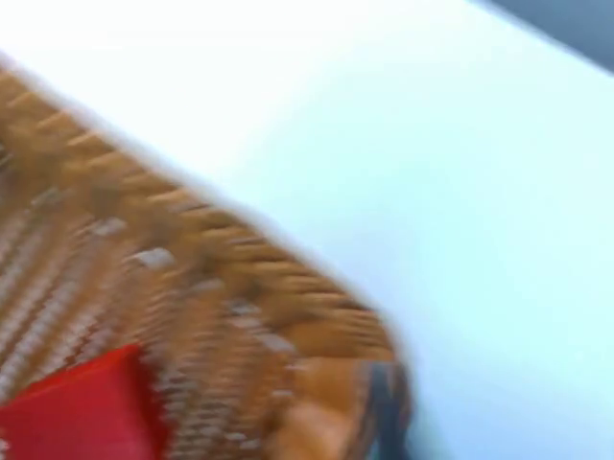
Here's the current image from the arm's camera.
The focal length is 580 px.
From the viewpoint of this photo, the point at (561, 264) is 39.3 centimeters away.
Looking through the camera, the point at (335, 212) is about 40.1 centimeters away.
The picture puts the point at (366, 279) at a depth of 39.3 centimeters.
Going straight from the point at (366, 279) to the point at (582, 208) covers 15.5 centimeters.
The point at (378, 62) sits 41.6 centimeters from the camera.
